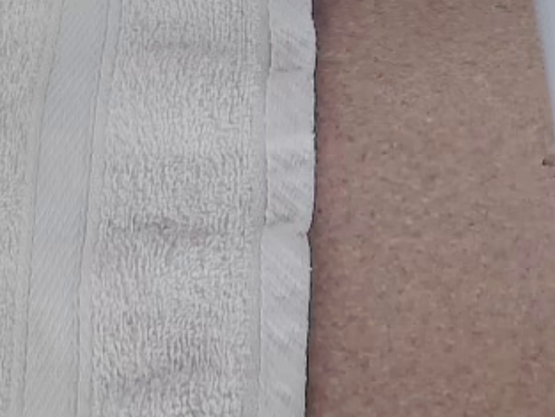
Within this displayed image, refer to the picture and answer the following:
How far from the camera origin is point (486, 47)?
0.933ft

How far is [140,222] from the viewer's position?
280 millimetres

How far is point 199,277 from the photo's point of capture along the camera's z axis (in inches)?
10.66

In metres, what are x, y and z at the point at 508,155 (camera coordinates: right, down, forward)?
(0.065, -0.015, 0.271)

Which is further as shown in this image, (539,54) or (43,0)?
(43,0)

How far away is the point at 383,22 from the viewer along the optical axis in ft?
0.962

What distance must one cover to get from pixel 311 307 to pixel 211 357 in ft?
0.099

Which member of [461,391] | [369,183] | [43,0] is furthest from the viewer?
[43,0]

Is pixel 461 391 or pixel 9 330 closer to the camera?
pixel 461 391

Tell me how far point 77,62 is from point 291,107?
75 mm

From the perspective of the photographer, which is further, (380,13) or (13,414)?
(380,13)

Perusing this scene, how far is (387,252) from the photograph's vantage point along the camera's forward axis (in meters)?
0.267

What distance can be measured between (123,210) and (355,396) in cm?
8.7

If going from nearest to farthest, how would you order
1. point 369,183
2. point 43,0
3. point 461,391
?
point 461,391
point 369,183
point 43,0

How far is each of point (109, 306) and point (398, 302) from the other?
0.081 metres

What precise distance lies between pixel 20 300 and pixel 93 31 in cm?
9.1

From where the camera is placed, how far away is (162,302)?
0.270 m

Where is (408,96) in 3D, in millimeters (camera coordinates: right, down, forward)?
(38, -33, 283)

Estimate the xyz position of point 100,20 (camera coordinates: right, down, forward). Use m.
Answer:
(-0.059, -0.062, 0.311)

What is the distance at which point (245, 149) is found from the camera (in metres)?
0.283

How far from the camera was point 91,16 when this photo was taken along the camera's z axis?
0.312m

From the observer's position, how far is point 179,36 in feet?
0.989
